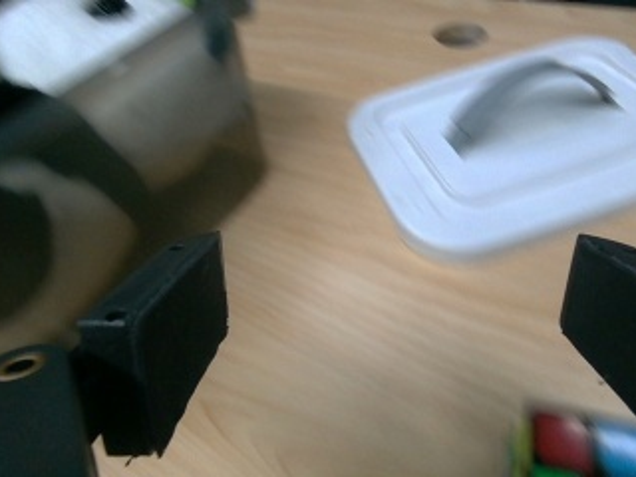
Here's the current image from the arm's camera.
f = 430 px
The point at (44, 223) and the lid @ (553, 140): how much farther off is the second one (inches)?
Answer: around 3.6 inches
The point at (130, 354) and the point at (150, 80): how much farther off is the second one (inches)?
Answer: around 5.6 inches
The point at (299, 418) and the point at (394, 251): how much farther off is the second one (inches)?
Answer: around 2.0 inches
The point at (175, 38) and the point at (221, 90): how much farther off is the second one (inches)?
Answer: around 1.4 inches
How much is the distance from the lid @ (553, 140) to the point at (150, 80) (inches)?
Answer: around 10.2 inches
